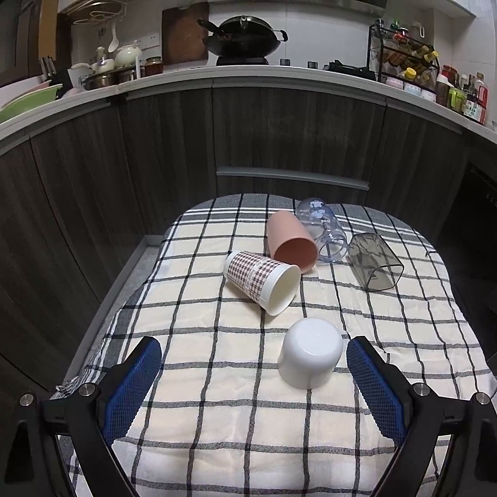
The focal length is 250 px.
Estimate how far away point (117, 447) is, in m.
0.190
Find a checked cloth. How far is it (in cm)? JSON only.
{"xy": [216, 400], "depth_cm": 24.9}
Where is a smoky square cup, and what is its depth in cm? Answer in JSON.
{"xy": [374, 260], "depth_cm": 35.0}
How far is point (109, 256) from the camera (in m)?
0.860
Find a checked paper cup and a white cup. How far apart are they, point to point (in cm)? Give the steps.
Checked paper cup: pixel (263, 282), depth ≈ 30.9 cm
White cup: pixel (310, 358), depth ≈ 22.6 cm
Difference across the image ≈ 8.4 cm
Depth difference = 30.9 - 22.6 = 8.3 cm
Distance = sqrt(difference across the image^2 + depth difference^2) = sqrt(8.4^2 + 8.3^2) = 11.8 cm
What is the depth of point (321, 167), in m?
0.829
